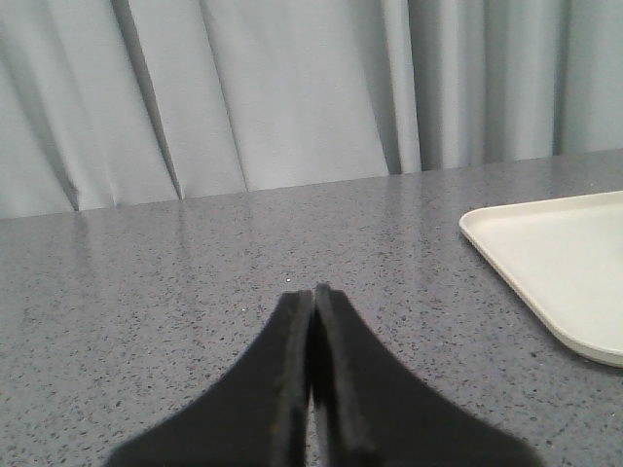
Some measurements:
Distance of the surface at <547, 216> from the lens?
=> 16.7 in
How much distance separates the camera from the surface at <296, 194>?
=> 23.6 in
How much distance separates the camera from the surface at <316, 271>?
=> 15.1 in
